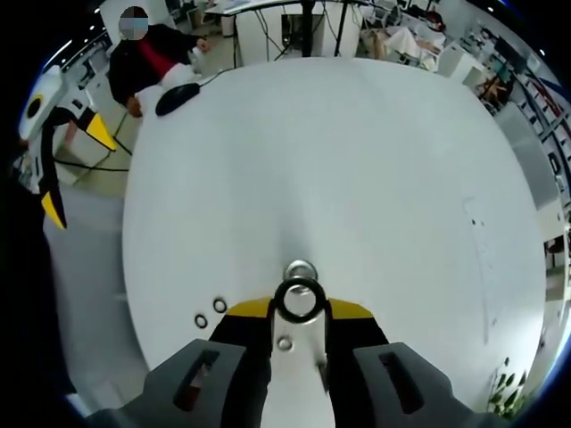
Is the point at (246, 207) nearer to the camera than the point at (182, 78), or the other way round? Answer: the point at (246, 207)
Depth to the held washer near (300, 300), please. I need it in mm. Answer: 192 millimetres
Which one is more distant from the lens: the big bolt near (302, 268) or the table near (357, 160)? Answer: the table
